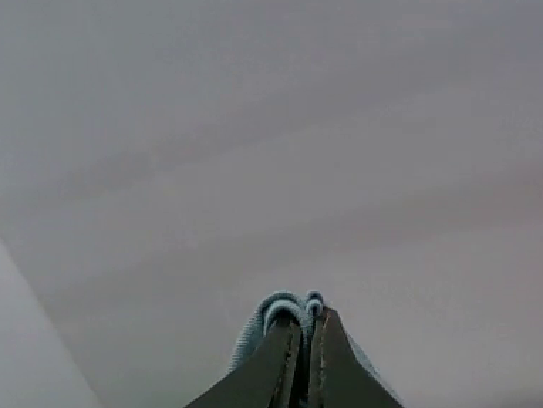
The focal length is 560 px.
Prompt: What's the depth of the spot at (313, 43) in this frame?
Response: 71.4 cm

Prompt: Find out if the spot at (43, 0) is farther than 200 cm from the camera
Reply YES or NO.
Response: NO

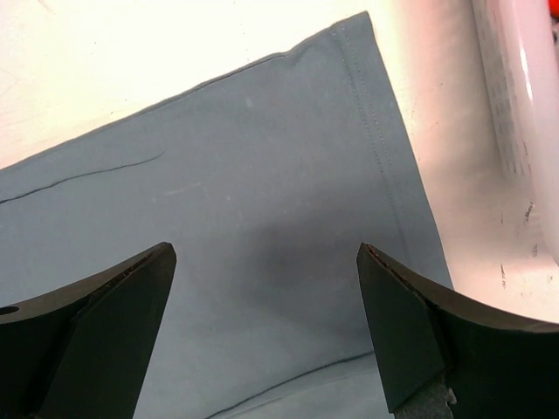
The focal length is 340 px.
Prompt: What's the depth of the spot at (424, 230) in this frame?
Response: 22.2 cm

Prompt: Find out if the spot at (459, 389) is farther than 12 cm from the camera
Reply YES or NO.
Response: NO

